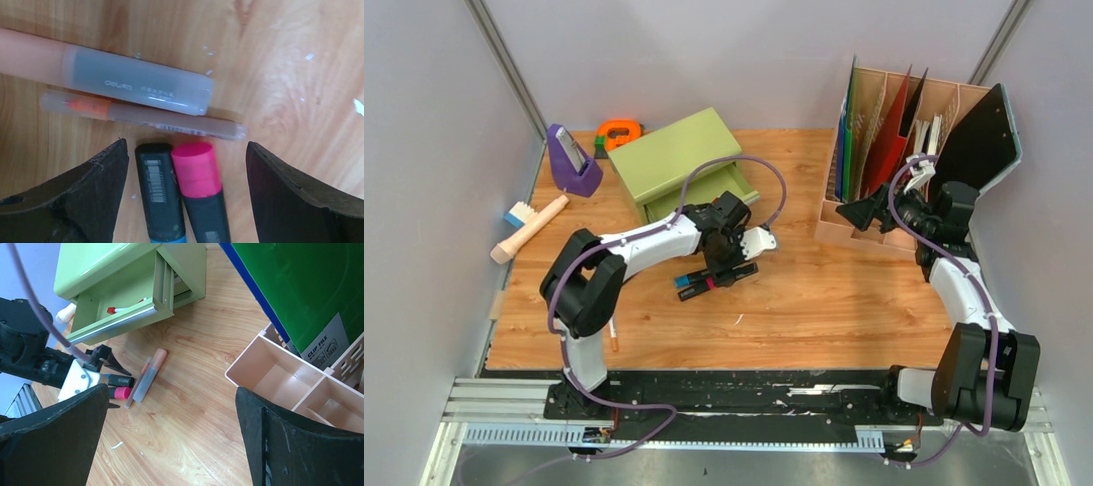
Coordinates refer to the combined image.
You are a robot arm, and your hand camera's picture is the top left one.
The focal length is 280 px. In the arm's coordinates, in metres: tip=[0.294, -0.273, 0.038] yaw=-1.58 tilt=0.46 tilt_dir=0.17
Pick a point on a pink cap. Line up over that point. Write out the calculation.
Pink cap: at (197, 169)
Going straight down, the gripper lands at: (189, 130)
Offset right in the image ≈ 0.005 m
Offset up in the image ≈ -0.022 m
Image right, in the arm's axes = (cos(yaw), sin(yaw)) = (cos(-1.58), sin(-1.58)) = (-0.009, -1.000)
Image up, in the arm's axes = (-sin(yaw), cos(yaw)) = (1.000, -0.009)
Move = offset right × image right + offset up × image up = 0.005 × (-0.009, -1.000) + (-0.022) × (1.000, -0.009) = (-0.022, -0.005) m
Target = tip + move = (0.294, -0.273) + (-0.022, -0.005) = (0.272, -0.278) m
Distance to move = √((-0.022)² + (-0.005)²) = 0.023 m
Lined up before moving (within 0.02 m)? 0.023 ≥ 0.02, so no
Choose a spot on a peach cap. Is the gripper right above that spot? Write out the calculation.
Peach cap: at (27, 56)
Going straight down, the gripper lands at: (189, 130)
Offset right in the image ≈ -0.081 m
Offset up in the image ≈ 0.044 m
Image right, in the arm's axes = (cos(yaw), sin(yaw)) = (cos(-1.58), sin(-1.58)) = (-0.009, -1.000)
Image up, in the arm's axes = (-sin(yaw), cos(yaw)) = (1.000, -0.009)
Move = offset right × image right + offset up × image up = -0.081 × (-0.009, -1.000) + 0.044 × (1.000, -0.009) = (0.045, 0.081) m
Target = tip + move = (0.294, -0.273) + (0.045, 0.081) = (0.339, -0.192) m
Distance to move = √(0.045² + 0.081²) = 0.093 m
Lined up (within 0.02 m)? 0.093 ≥ 0.02, so no
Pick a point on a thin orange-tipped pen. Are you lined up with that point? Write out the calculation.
Thin orange-tipped pen: at (143, 114)
Going straight down, the gripper lands at: (189, 130)
Offset right in the image ≈ -0.027 m
Offset up in the image ≈ 0.010 m
Image right, in the arm's axes = (cos(yaw), sin(yaw)) = (cos(-1.58), sin(-1.58)) = (-0.009, -1.000)
Image up, in the arm's axes = (-sin(yaw), cos(yaw)) = (1.000, -0.009)
Move = offset right × image right + offset up × image up = -0.027 × (-0.009, -1.000) + 0.010 × (1.000, -0.009) = (0.010, 0.027) m
Target = tip + move = (0.294, -0.273) + (0.010, 0.027) = (0.304, -0.246) m
Distance to move = √(0.010² + 0.027²) = 0.029 m
Lined up (within 0.02 m)? 0.029 ≥ 0.02, so no
